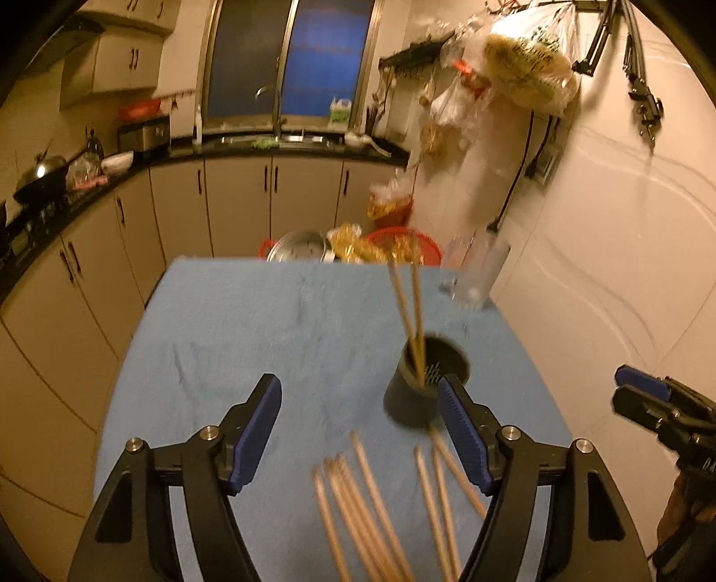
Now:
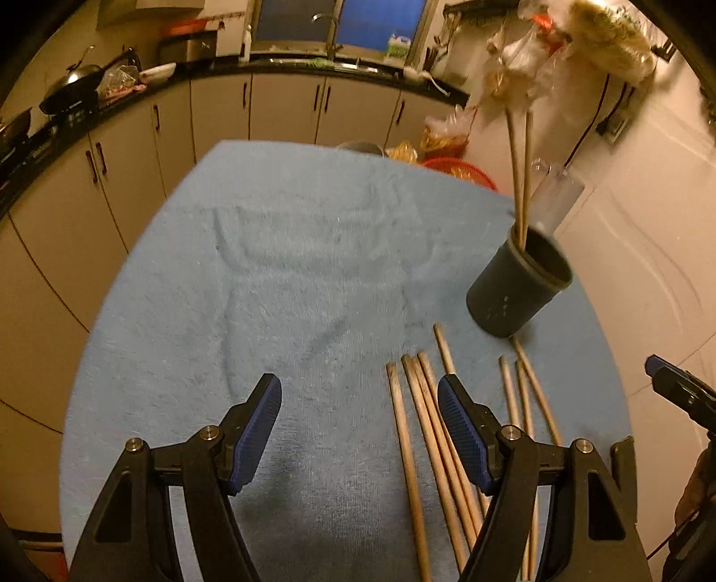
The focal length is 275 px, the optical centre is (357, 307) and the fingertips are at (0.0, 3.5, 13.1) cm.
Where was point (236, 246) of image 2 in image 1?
[194, 381]
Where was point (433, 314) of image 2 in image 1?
[351, 420]
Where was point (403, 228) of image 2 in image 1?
[328, 341]
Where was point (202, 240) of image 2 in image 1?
[167, 377]
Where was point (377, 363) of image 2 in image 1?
[304, 467]
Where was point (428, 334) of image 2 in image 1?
[346, 439]
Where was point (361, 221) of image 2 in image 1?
[291, 342]
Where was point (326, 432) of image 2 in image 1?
[271, 517]
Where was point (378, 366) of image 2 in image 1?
[305, 469]
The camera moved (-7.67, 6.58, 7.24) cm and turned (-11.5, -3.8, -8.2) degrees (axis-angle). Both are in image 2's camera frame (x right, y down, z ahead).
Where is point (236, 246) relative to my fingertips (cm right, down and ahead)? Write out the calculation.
In image 1: (194, 381)
Lens distortion: too large to triangulate
Depth: about 26.0 cm
Right of the camera: about -12.5 cm
Down from the camera: about -6.3 cm
From the fingertips = (right, down, depth) - fingertips = (-12.5, -6.3, 26.0) - (0.0, 3.5, 13.1) = (-12.5, -9.8, 12.9) cm
Between the fingers? no
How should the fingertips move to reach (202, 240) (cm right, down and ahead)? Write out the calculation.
In image 1: (167, 377)
Lens distortion: too large to triangulate
Depth: about 25.5 cm
Right of the camera: about -16.6 cm
Down from the camera: about -7.1 cm
From the fingertips = (right, down, depth) - fingertips = (-16.6, -7.1, 25.5) - (0.0, 3.5, 13.1) = (-16.6, -10.6, 12.4) cm
Between the fingers? no
